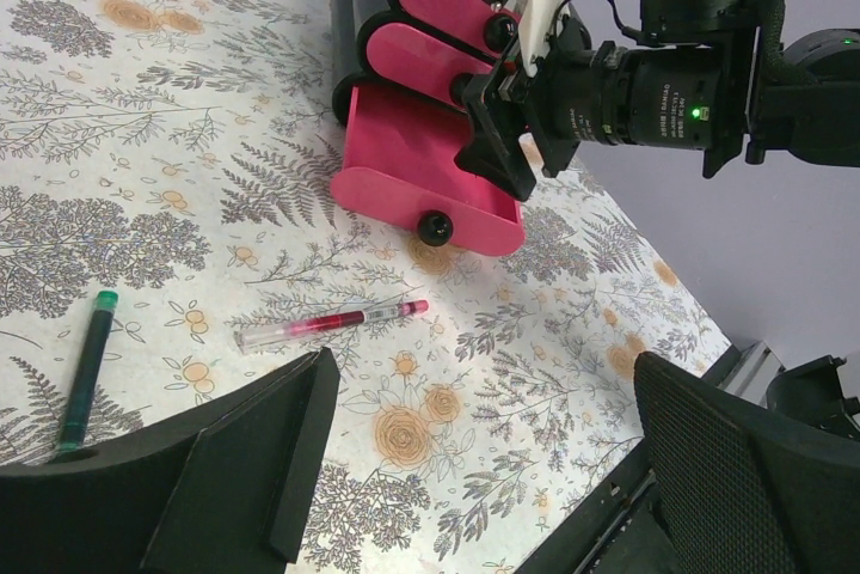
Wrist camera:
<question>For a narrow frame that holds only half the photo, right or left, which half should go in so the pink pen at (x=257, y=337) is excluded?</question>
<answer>Right</answer>
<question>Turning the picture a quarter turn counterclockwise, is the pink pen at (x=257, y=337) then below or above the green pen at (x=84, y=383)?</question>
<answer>Above</answer>
